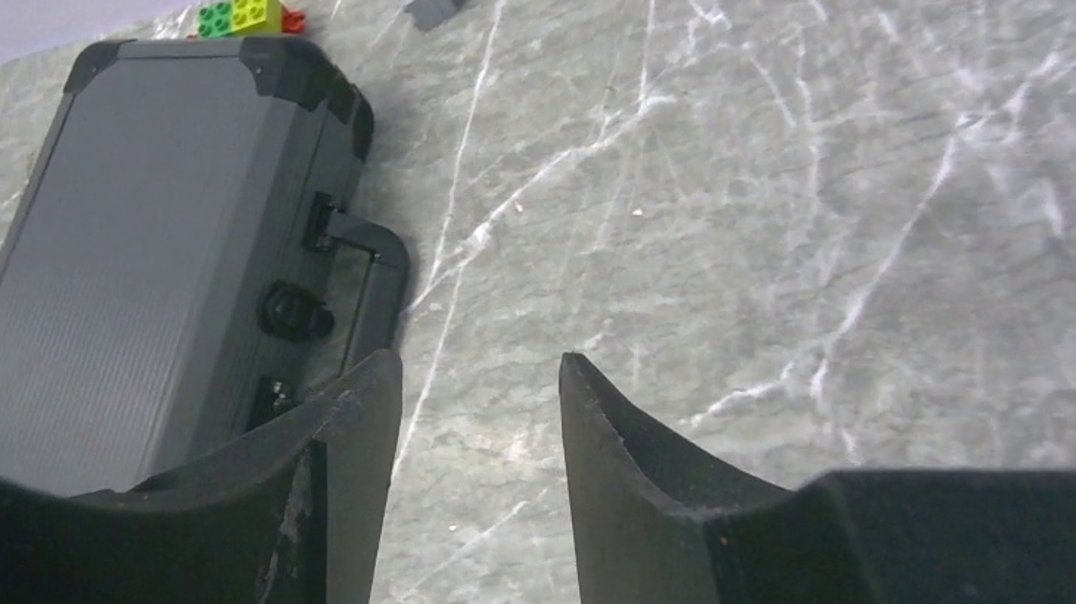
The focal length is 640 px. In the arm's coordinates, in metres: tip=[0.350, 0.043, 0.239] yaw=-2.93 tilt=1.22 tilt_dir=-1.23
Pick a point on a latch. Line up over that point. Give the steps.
Latch: at (295, 311)
Spot straight below the gripper: (628, 442)
Offset right in the image ~ -0.190 m
Offset up in the image ~ 0.079 m
Image right, in the arm's axes = (cos(yaw), sin(yaw)) = (cos(-2.93), sin(-2.93)) = (-0.978, -0.210)
Image up, in the arm's axes = (-sin(yaw), cos(yaw)) = (0.210, -0.978)
Move = offset right * image right + offset up * image up = -0.190 * (-0.978, -0.210) + 0.079 * (0.210, -0.978) = (0.202, -0.037) m
Target = tip + move = (0.350, 0.043) + (0.202, -0.037) = (0.552, 0.006) m
Length of the move = sqrt(0.202**2 + (-0.037)**2) = 0.205 m
Already lined up (within 0.02 m)? 0.205 >= 0.02, so no
